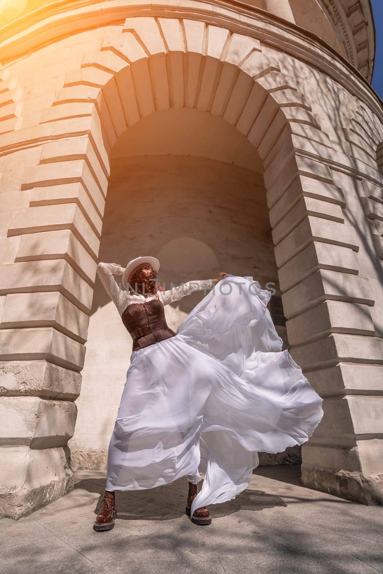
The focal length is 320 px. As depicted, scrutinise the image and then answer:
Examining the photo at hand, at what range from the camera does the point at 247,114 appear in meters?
5.59

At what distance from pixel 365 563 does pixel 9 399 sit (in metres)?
3.08

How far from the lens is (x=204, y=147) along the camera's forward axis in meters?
7.77

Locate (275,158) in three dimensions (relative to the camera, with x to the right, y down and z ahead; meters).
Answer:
(1.41, -2.17, 5.37)

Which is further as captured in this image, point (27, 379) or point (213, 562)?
point (27, 379)

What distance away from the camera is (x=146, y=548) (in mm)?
1949

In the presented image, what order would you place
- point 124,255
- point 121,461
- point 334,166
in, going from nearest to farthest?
point 121,461, point 334,166, point 124,255

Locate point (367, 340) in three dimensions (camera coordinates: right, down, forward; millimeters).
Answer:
(2161, 662, 3891)

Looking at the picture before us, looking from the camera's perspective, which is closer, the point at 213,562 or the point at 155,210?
the point at 213,562

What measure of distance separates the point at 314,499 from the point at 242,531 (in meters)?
1.38

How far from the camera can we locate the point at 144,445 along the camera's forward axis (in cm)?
255

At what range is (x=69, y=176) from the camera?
417cm

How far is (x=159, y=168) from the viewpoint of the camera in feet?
25.2

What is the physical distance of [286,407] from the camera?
293 cm

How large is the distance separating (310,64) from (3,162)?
228 inches

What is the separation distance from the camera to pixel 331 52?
6.34 metres

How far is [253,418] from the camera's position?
2.88m

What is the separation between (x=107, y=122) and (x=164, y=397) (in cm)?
451

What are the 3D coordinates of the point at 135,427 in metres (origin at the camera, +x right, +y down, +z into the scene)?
(-0.44, 1.11, 2.51)

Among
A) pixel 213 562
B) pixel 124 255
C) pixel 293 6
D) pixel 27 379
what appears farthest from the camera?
pixel 293 6

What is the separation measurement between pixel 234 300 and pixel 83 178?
265 cm

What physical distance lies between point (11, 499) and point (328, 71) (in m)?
8.13

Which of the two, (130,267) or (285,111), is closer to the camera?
(130,267)
